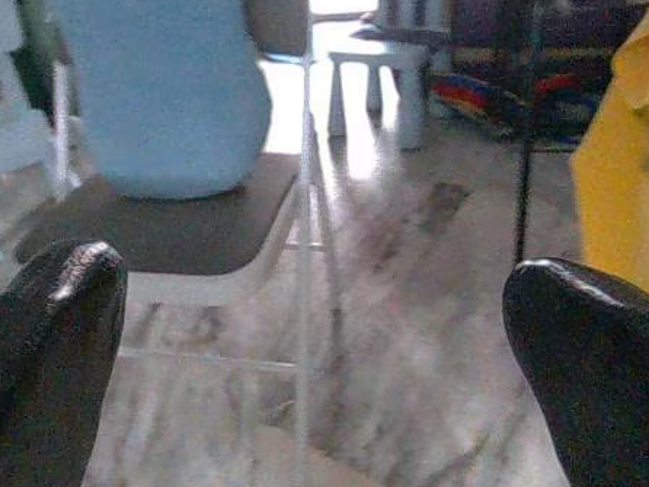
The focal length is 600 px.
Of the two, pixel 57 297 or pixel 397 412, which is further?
pixel 397 412

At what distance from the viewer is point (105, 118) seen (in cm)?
80.9

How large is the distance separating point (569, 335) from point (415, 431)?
2.941ft

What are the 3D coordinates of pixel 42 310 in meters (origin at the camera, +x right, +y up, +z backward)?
(-0.035, -0.008, -0.071)

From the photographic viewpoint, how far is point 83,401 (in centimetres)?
8.0

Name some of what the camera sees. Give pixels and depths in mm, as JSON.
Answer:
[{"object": "chair", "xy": [176, 198], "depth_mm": 822}]

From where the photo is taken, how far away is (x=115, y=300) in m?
0.094

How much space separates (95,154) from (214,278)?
29.4 cm

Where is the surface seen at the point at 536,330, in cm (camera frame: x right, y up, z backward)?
(3.3, -1.4, -9.6)

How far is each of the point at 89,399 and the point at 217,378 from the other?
3.250 ft

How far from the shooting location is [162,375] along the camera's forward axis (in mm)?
1051

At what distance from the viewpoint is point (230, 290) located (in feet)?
2.293

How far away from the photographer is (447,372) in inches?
40.27

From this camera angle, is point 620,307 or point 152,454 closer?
point 620,307

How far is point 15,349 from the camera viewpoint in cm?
6.5

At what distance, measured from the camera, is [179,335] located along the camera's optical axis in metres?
1.133

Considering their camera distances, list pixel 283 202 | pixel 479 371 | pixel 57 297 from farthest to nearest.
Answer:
pixel 479 371, pixel 283 202, pixel 57 297
